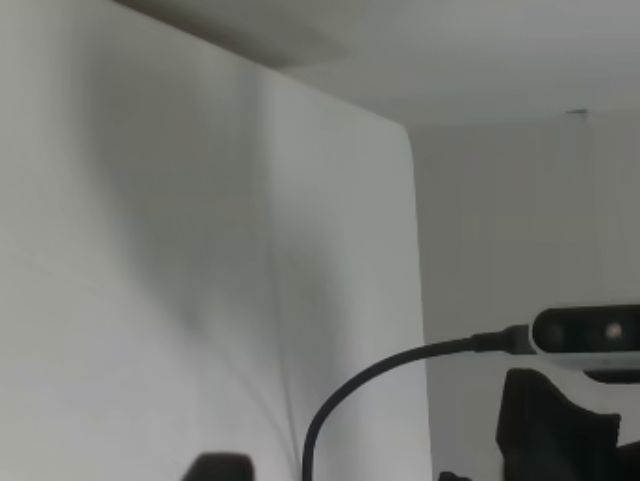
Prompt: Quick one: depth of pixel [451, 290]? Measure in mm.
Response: Depth: 852 millimetres.

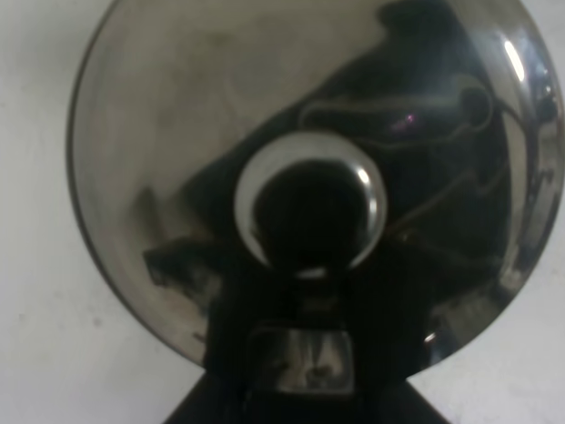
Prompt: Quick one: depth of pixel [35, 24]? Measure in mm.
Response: Depth: 208 millimetres.

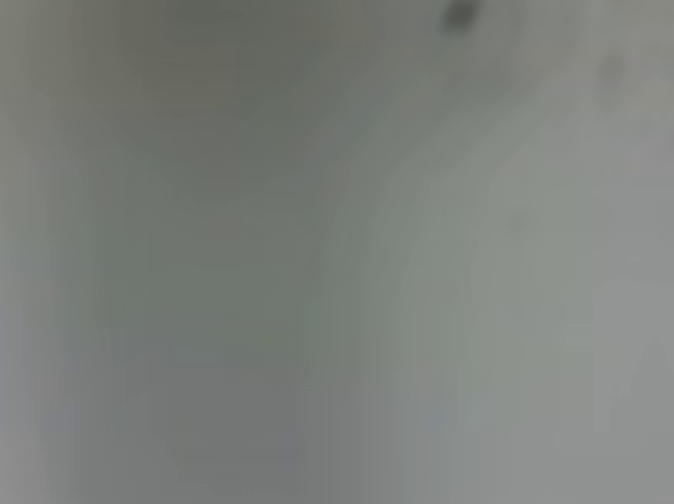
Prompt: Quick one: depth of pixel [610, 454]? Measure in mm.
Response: Depth: 391 millimetres.

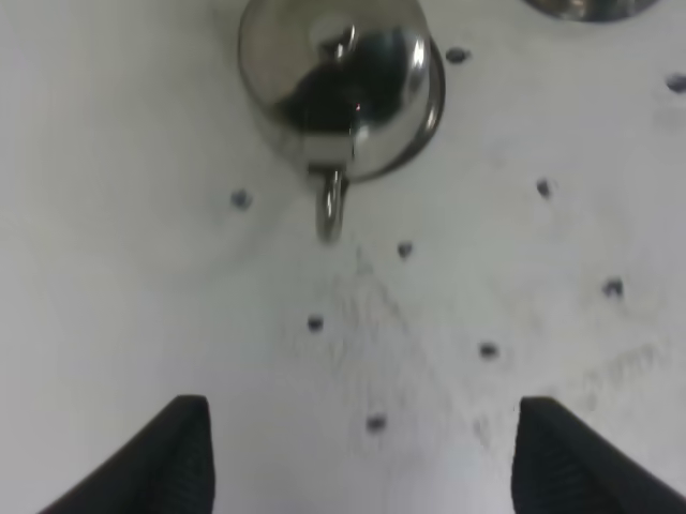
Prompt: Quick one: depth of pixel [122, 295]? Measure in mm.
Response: Depth: 353 millimetres.

